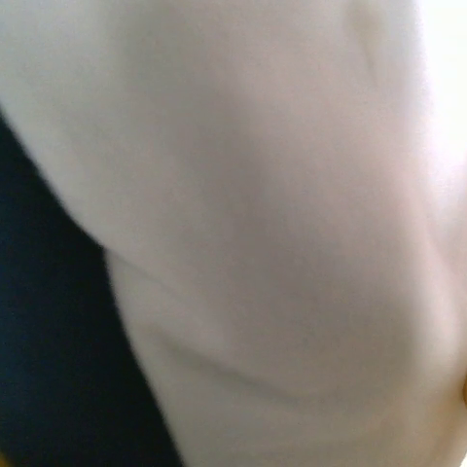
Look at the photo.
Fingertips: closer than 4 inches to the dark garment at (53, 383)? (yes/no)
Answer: yes
